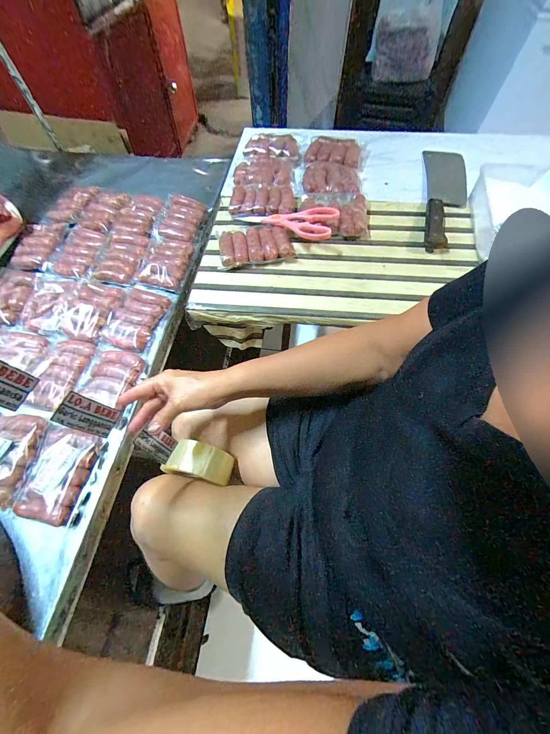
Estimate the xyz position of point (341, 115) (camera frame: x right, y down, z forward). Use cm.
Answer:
(35.2, -133.8, 149.7)

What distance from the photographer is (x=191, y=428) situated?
1.623 ft

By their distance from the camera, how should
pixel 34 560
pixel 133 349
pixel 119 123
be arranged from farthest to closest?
pixel 119 123, pixel 133 349, pixel 34 560

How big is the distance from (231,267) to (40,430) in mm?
416

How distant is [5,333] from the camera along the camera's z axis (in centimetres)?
52.7

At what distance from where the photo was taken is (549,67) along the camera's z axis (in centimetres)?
106.6

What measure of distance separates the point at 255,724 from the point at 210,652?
3.487 feet

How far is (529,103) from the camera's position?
1136 millimetres

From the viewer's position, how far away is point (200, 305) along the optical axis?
19.52 inches

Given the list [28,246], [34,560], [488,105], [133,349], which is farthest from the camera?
[488,105]

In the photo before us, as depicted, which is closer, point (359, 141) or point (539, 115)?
point (359, 141)

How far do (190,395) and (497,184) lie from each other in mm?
693

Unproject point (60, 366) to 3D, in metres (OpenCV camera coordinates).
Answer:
(-0.377, -0.001, 0.495)

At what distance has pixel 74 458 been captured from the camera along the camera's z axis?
1.392 feet

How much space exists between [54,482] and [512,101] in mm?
1896

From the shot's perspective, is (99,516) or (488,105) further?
(488,105)

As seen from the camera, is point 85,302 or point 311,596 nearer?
point 311,596

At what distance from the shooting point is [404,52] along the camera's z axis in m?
1.222

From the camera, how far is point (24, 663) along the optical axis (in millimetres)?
109

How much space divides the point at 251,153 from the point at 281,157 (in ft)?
0.237

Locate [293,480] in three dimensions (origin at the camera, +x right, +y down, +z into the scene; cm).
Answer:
(2.8, 16.8, 41.9)

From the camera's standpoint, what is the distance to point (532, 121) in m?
1.182

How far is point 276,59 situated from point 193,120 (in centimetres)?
88.3
